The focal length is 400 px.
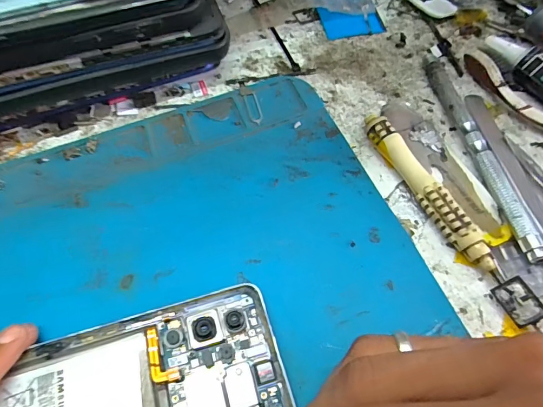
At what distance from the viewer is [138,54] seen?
8.00 inches

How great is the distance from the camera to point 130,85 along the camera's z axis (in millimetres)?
231

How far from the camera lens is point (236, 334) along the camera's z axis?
6.57 inches

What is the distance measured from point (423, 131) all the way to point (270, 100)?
86 mm

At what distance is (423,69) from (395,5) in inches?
2.47

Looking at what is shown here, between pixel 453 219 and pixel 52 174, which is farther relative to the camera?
pixel 52 174

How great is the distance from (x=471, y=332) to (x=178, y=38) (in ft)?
0.644

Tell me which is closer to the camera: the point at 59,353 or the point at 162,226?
the point at 59,353

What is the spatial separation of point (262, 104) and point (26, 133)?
14.2 centimetres

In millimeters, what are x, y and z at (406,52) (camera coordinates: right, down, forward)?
(85, -96, 255)

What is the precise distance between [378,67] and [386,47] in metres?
0.019

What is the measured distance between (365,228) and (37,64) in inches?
7.15

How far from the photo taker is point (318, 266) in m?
0.188

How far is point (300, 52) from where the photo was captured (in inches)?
10.10

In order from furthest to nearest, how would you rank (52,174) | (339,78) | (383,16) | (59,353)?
(383,16), (339,78), (52,174), (59,353)

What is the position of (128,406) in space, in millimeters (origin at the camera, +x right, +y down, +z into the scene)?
(-55, 79, 152)

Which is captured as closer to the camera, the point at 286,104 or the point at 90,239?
the point at 90,239

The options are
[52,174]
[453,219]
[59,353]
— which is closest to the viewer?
[59,353]

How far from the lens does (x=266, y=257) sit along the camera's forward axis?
18.9 centimetres

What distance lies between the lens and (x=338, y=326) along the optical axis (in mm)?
173

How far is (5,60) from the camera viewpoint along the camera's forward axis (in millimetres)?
180

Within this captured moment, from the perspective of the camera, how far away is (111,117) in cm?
23.0

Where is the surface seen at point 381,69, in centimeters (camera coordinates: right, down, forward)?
(6.7, -8.3, 24.8)
